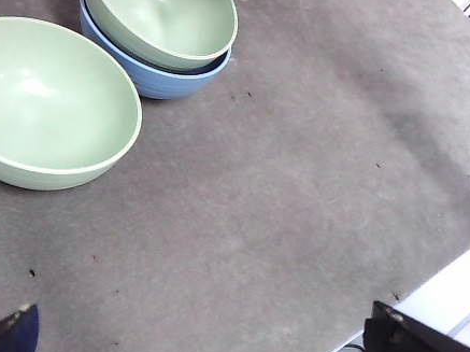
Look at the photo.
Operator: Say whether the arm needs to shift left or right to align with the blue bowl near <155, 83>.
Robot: Left
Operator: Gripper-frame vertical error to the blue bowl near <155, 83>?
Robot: Up: 37 mm
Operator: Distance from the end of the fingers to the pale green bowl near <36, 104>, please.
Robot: 307 mm
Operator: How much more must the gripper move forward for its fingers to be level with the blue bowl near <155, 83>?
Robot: 302 mm
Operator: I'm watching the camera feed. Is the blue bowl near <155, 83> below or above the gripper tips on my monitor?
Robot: Above
